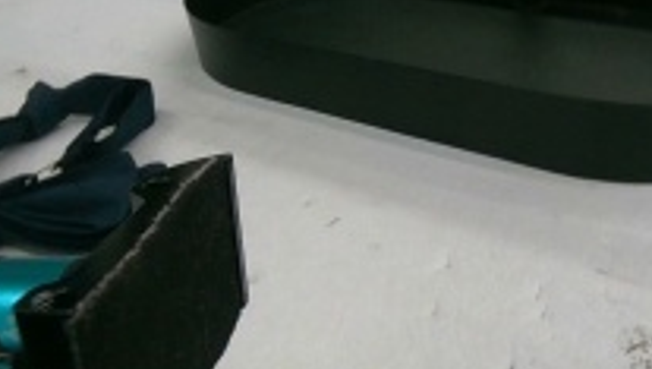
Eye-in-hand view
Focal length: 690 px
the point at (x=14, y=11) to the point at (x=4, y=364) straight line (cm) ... 44
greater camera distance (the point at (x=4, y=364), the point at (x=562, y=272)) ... point at (x=562, y=272)
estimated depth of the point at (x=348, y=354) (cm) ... 17
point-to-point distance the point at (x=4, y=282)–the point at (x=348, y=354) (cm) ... 11
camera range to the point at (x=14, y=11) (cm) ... 46
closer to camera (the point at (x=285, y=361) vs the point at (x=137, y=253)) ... point at (x=137, y=253)
